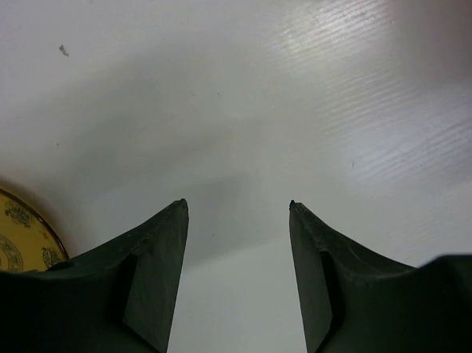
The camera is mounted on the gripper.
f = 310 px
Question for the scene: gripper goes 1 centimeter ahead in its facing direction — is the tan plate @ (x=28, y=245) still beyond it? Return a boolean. true
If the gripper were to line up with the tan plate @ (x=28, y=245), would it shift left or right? left
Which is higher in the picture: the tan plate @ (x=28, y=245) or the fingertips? the fingertips
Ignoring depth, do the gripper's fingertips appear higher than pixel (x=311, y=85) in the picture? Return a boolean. false
